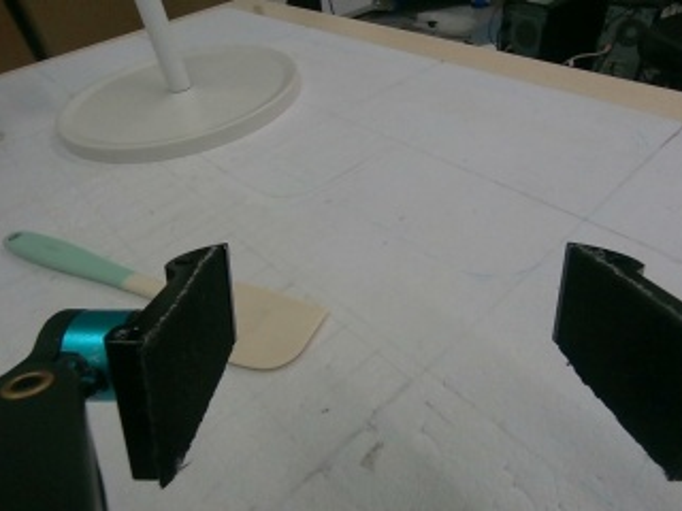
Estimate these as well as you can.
Q: How distant is the spot at pixel (203, 28) from the spatula located at (263, 324)?
A: 52.2 cm.
Q: How far into the scene is the spatula located at (263, 324), counting from the camera?
A: 20.8 cm.
Q: What distance separates the spot at pixel (133, 101) from the spot at pixel (525, 111)?
A: 32.2 cm.
Q: Who's farther from the camera here, the spot at pixel (525, 111) or the spot at pixel (203, 28)?
A: The spot at pixel (203, 28).
